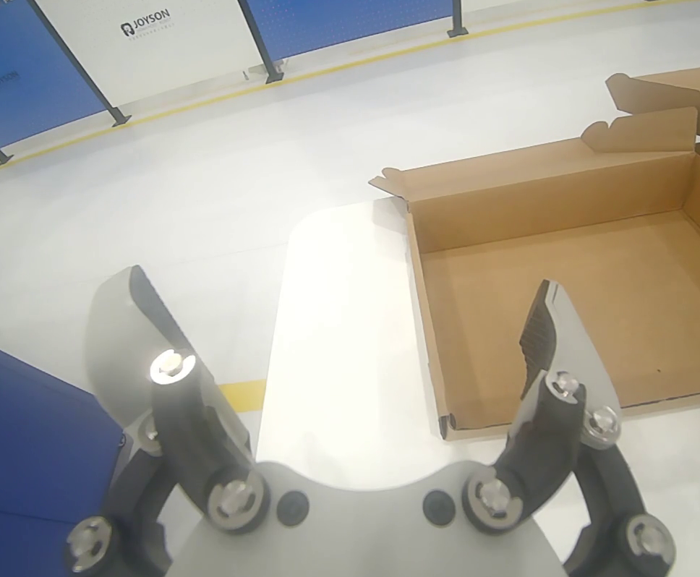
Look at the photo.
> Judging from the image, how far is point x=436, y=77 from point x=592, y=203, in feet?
A string stretched from point x=436, y=77 to point x=592, y=203 would measure 7.5ft.
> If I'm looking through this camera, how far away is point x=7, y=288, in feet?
Point x=7, y=288 lies at roughly 6.3ft from the camera.
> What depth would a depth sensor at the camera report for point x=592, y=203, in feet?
Seen from the camera, point x=592, y=203 lies at a depth of 1.2ft.
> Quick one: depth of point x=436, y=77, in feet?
Point x=436, y=77 is at a depth of 7.2ft.
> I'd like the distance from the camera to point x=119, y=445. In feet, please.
In camera coordinates, point x=119, y=445 has a depth of 3.6ft.
